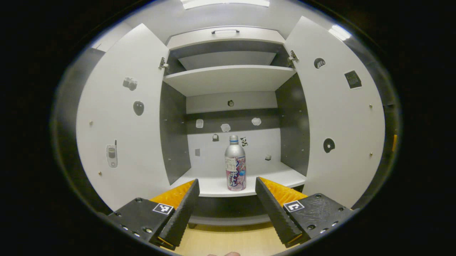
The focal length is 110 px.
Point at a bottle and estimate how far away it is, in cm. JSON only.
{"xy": [235, 154], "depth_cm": 31.1}
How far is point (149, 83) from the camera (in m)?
0.237
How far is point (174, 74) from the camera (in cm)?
32.3
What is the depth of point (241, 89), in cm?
53.3
